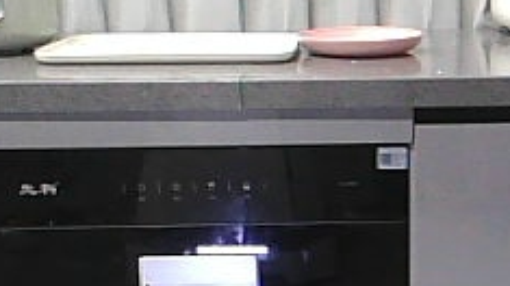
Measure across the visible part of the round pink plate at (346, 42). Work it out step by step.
Physical size ≈ 18.2 cm
Opposite edges: (300, 42), (419, 42)
Size in pixels = 419 - 300 = 119 px
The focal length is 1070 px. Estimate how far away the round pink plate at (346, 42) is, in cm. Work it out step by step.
Distance from the camera = focal length × physical size / size in pixels = 1070 × 18.2 / 119 = 163.6 cm
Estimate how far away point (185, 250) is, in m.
1.436
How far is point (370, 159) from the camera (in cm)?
146.9
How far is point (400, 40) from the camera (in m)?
1.612
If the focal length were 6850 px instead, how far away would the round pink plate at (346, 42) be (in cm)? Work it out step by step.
Distance from the camera = focal length × physical size / size in pixels = 6850 × 18.2 / 119 = 1047.6 cm
